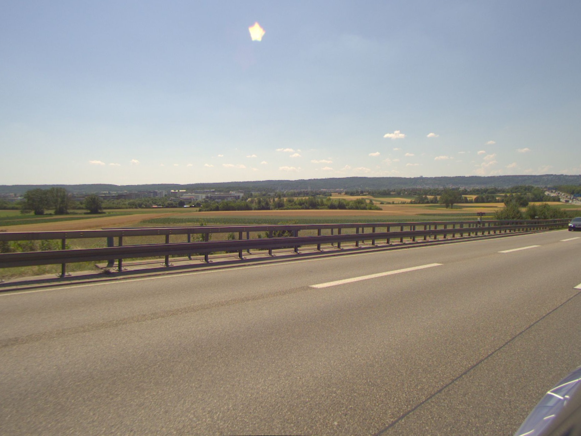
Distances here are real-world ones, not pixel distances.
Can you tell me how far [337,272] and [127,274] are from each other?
5.49 m

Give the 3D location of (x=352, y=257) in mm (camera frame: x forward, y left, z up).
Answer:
(13366, -2260, -1396)

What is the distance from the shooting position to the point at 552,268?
10824 mm

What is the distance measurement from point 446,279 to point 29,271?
1011cm

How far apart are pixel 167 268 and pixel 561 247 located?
18322mm

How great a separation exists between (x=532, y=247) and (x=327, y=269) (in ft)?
42.5

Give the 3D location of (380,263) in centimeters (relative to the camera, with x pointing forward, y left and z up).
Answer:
(1161, -282, -140)

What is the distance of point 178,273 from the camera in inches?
374

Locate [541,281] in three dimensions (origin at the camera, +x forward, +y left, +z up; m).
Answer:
(8.70, -5.77, -1.40)

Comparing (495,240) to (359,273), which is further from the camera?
(495,240)

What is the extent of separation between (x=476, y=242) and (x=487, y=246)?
3.16 metres

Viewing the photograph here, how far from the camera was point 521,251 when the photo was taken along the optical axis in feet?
50.9

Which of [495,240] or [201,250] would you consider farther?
[495,240]

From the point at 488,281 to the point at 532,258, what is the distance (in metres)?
5.92

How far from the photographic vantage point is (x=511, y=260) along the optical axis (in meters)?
12.7

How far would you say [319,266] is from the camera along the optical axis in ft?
35.9

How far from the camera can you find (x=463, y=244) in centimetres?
1949

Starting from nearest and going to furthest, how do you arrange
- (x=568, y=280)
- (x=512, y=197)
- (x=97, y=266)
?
(x=568, y=280), (x=97, y=266), (x=512, y=197)

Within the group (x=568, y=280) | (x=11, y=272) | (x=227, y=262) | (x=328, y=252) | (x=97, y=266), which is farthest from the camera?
(x=328, y=252)

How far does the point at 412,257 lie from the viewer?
13.5m

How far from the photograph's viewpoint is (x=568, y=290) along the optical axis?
765cm

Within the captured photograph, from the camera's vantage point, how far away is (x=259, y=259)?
39.4ft

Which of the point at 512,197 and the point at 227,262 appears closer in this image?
the point at 227,262
